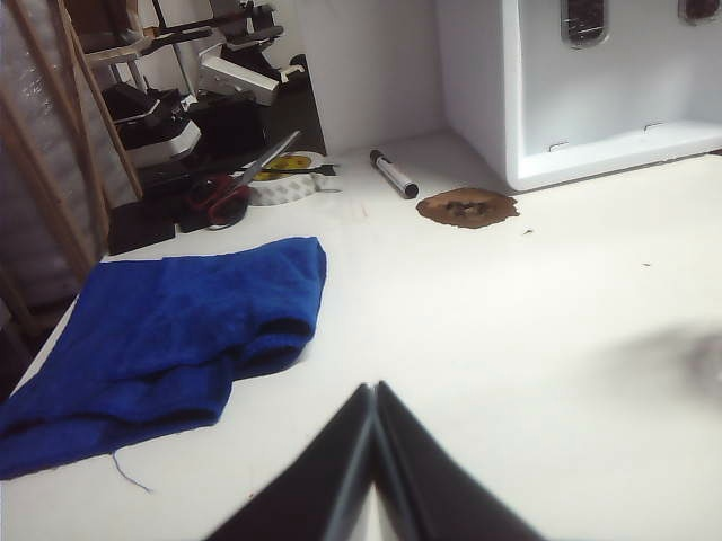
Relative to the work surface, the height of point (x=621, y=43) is 11.7 centimeters.
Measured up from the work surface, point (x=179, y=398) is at 1.9 centimeters.
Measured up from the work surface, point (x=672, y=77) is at 7.2 centimeters.
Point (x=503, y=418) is 0.0 centimeters above the work surface.
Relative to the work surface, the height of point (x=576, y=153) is 1.9 centimeters.
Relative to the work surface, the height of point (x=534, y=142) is 3.5 centimeters.
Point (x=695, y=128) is 1.8 centimeters above the work surface.
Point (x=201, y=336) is 2.9 centimeters above the work surface.
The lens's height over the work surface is 23.8 centimeters.
